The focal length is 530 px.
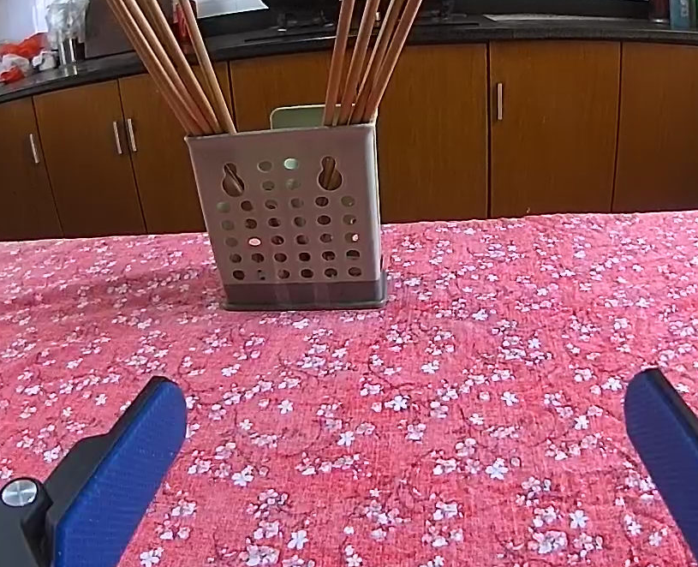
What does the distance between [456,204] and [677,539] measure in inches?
55.07

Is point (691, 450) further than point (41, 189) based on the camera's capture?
No

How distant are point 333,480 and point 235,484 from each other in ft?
0.163

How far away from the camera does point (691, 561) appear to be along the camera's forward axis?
6.74 inches

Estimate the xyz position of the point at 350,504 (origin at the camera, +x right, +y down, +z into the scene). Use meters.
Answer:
(-0.001, 0.104, 0.235)

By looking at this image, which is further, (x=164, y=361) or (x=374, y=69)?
(x=164, y=361)

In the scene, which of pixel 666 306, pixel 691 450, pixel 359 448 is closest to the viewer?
pixel 691 450

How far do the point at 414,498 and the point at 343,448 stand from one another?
49 mm

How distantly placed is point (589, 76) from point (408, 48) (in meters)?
0.523

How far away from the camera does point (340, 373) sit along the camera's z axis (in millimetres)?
320

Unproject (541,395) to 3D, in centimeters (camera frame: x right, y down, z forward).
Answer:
(10.8, 6.6, 28.3)

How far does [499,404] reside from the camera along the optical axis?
0.282m

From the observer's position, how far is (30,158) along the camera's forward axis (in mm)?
1550

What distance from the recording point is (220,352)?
1.145 feet

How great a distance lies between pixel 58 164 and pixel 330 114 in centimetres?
159.8

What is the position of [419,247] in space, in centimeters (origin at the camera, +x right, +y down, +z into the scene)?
(6.1, -3.1, 46.1)

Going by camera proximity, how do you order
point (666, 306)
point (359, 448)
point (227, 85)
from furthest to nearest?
point (227, 85) > point (666, 306) > point (359, 448)

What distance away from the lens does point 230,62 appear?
1359 millimetres

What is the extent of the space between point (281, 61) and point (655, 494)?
1.384 meters

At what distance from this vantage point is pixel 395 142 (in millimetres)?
1443

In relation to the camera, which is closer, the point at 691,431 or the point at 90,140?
the point at 691,431

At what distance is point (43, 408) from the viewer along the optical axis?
30.4cm

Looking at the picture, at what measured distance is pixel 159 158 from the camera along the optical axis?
151.7 centimetres
